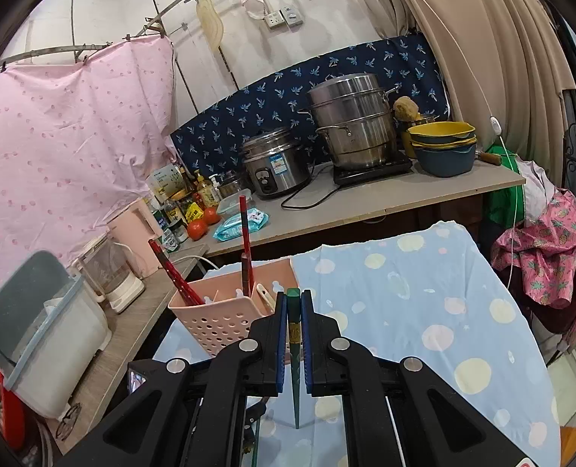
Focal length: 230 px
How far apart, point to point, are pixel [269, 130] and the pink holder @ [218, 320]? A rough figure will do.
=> 102 centimeters.
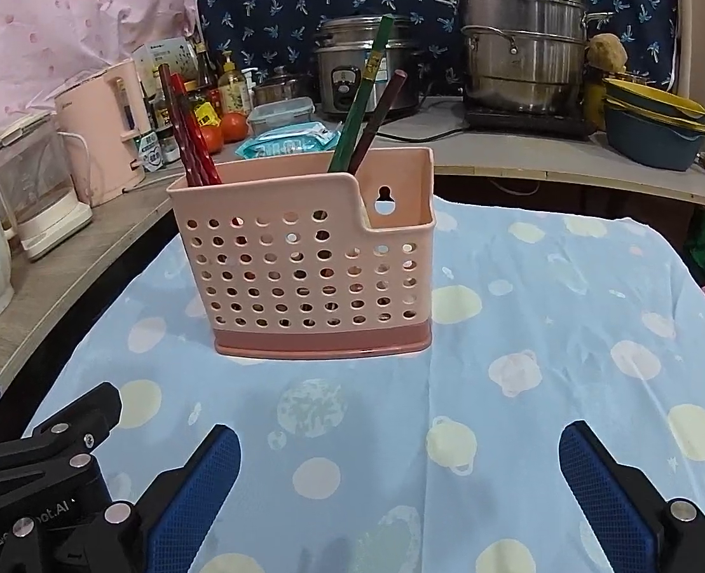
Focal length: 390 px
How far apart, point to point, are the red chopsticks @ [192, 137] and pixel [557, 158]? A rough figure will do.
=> 58 centimeters.
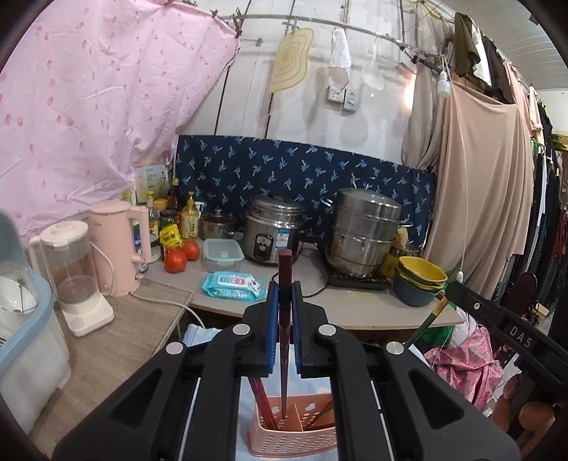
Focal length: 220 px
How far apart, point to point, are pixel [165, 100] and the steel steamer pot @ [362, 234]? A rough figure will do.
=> 98 centimeters.
